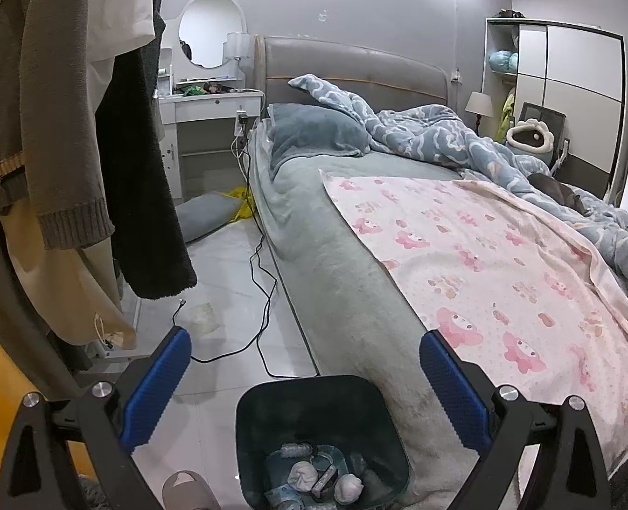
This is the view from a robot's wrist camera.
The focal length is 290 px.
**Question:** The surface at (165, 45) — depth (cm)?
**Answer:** ~121.8cm

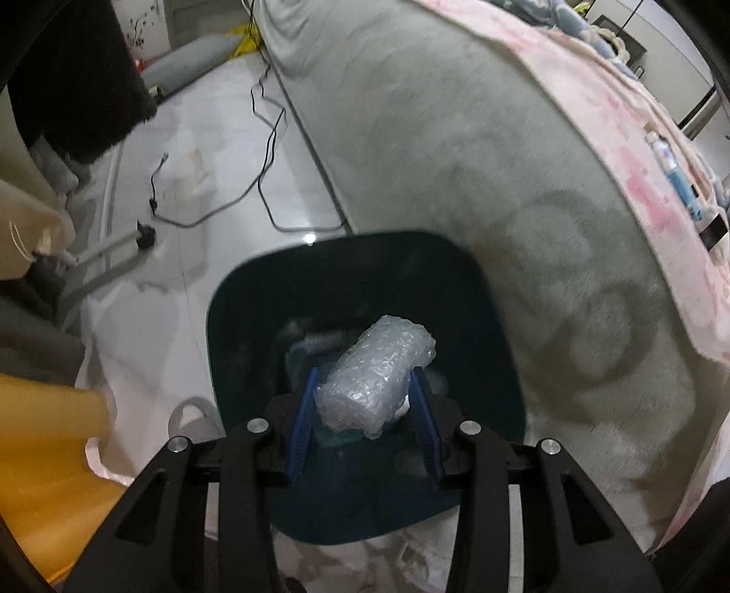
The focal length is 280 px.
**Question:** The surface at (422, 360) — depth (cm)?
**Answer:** ~13.1cm

